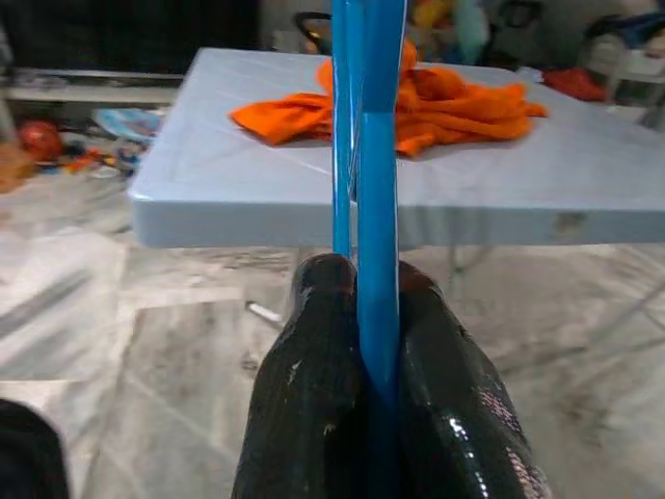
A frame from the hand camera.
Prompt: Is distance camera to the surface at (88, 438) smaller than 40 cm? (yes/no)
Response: No

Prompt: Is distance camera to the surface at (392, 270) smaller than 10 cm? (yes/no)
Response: Yes

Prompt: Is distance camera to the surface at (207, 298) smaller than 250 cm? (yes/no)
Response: Yes

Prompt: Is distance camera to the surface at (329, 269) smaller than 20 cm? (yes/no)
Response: Yes

